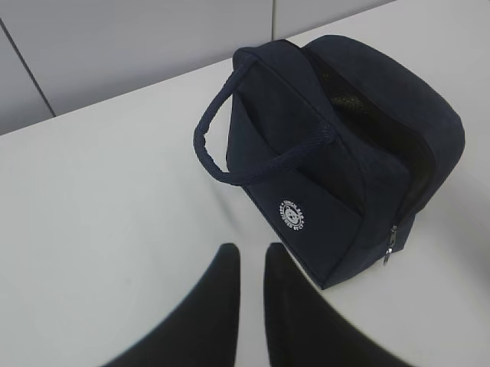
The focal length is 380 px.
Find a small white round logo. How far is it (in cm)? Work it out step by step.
Position in the image: (292, 214)
Edge pixels: (281, 202), (303, 228)
Apparent size = √((303 - 281)² + (228 - 202)²) = 34 px
True size ≈ 3.4 cm
Distance = focal length · true size / apparent size = 380 · 3.4 / 34 = 38.0 cm
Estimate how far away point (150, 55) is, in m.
0.617
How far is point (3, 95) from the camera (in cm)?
55.4
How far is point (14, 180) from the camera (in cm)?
51.3
